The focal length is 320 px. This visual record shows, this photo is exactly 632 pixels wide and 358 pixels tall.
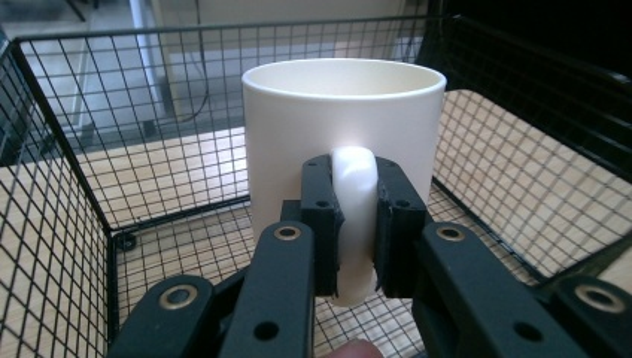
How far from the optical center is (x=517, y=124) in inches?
19.34

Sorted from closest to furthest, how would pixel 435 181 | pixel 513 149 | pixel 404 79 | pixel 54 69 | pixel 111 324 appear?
pixel 404 79 → pixel 111 324 → pixel 435 181 → pixel 513 149 → pixel 54 69

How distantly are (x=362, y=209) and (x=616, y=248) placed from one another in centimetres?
23.0

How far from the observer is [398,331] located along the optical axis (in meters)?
0.23

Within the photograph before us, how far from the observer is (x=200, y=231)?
28.4 centimetres

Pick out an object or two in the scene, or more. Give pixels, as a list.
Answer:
- black wire basket (67,185)
- white mug (339,130)

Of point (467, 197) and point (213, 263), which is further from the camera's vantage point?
point (467, 197)

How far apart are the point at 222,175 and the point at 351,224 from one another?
0.25 metres

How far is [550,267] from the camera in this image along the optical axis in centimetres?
28.6

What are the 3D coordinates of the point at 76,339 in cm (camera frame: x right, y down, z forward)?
(-14.0, 9.5, 18.9)

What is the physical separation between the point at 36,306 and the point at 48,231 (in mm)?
74

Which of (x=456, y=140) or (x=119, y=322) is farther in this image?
(x=456, y=140)

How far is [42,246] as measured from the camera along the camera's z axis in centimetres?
26.1

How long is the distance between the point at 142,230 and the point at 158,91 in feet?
3.23

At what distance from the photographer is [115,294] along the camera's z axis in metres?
0.23

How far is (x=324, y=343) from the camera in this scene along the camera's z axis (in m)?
0.22

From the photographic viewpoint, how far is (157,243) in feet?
0.89

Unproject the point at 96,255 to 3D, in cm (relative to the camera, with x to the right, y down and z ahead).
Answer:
(-17.2, 6.1, 25.3)
